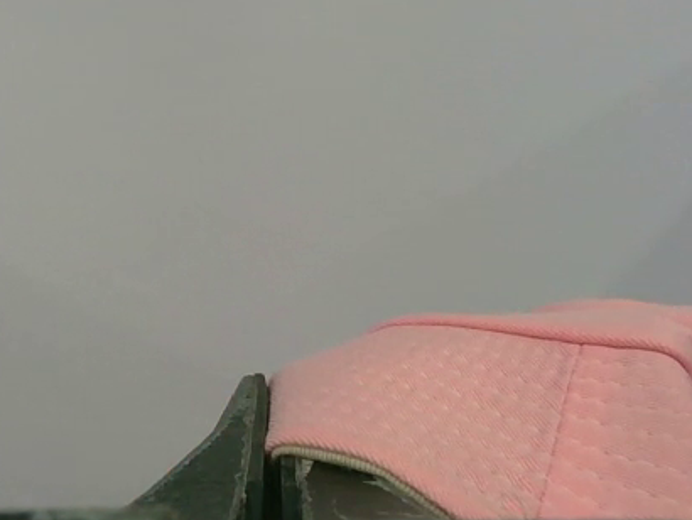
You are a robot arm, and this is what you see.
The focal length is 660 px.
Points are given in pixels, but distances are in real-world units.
From pixel 161,210 to pixel 61,367 it is 116 mm.
A straight line from pixel 490,276 to pixel 368,225 would be 98 mm long.
Measured point to point, pixel 174,301 and pixel 225,68 are 145 mm apart.
Seen from the camera, pixel 252,108 lies at a depth of 408 mm.
